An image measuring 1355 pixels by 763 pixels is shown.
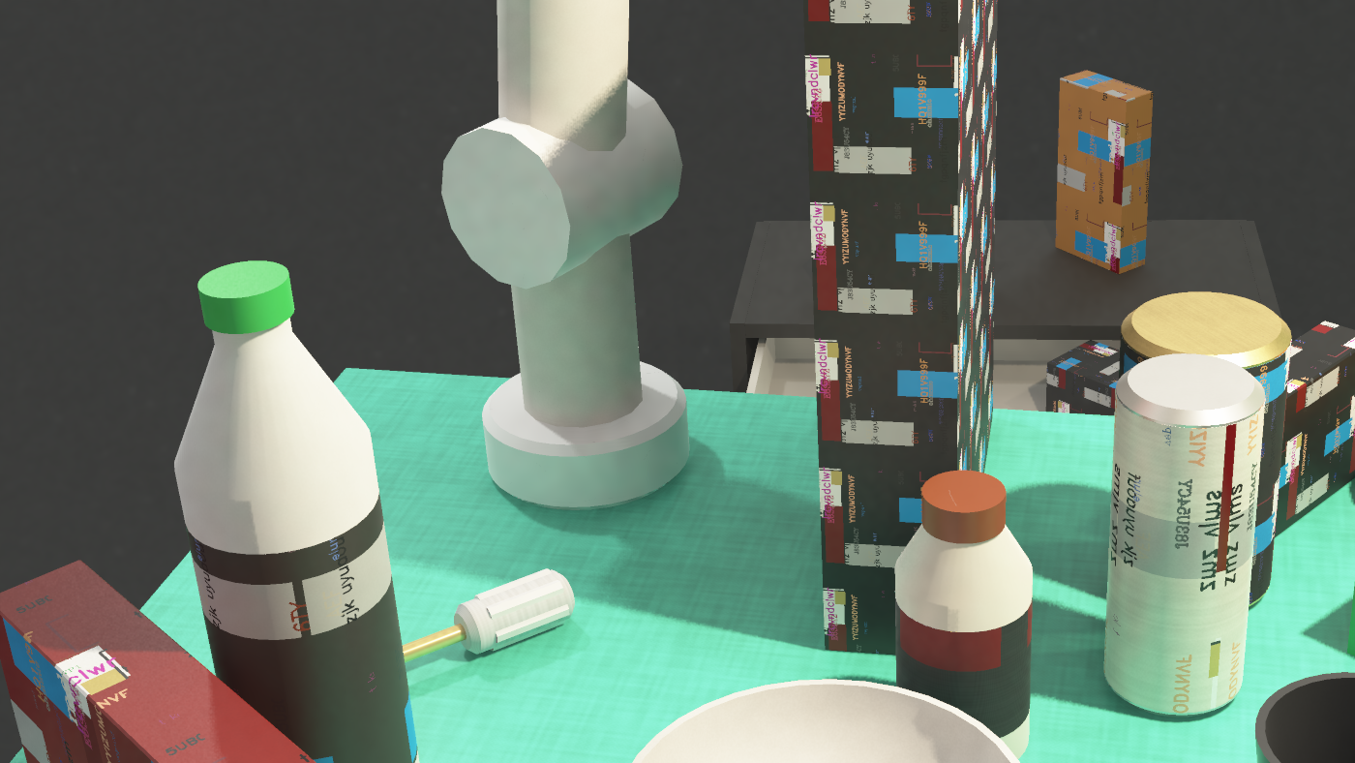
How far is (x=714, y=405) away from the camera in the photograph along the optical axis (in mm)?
1030

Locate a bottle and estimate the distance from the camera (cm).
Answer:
(967, 606), 72.1 cm

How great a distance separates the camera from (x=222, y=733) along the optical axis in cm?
66.0

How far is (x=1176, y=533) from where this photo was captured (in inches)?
29.06

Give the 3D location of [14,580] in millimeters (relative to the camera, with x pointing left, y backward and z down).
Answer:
(867, -2645, 260)

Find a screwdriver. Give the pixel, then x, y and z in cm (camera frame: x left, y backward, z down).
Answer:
(503, 616), at (7.2, -83.8, 9.7)

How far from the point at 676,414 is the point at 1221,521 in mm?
297

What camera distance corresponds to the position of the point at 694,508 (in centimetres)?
94.0

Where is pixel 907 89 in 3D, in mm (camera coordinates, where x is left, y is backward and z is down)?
(-81, -714, -103)

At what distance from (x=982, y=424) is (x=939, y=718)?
231 mm

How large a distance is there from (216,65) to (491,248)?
3823 mm

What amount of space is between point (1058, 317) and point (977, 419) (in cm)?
118.3

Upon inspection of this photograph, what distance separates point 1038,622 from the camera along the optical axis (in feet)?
2.762

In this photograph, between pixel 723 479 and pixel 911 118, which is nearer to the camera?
pixel 911 118

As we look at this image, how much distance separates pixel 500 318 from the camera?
327.0 cm

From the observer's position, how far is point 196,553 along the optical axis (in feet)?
2.288

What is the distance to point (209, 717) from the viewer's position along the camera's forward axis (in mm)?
668

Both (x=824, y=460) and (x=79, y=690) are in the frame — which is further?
(x=824, y=460)

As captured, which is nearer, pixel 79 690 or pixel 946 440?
pixel 79 690
